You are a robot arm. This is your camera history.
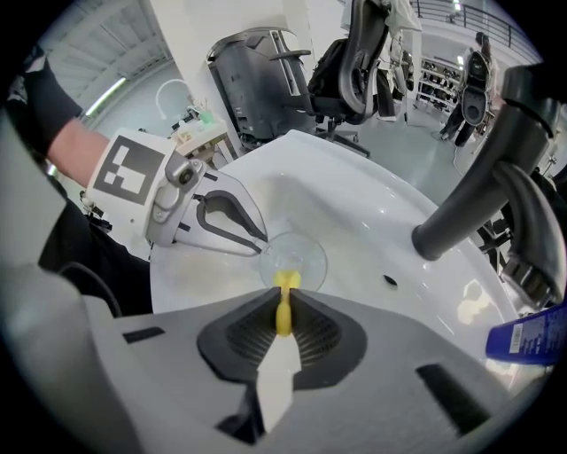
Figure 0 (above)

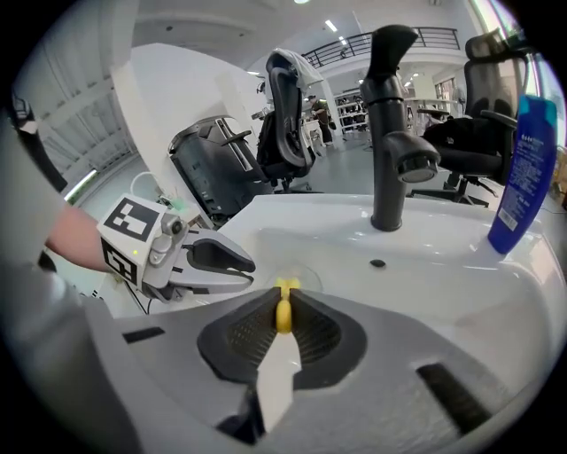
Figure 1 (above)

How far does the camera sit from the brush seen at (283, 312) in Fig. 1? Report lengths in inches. about 3.6 inches
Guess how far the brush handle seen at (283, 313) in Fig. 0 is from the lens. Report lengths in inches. about 3.6 inches
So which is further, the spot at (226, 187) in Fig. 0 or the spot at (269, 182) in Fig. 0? the spot at (269, 182) in Fig. 0
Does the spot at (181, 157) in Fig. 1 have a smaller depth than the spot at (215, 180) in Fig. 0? no
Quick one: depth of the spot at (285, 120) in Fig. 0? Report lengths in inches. about 40.3 inches
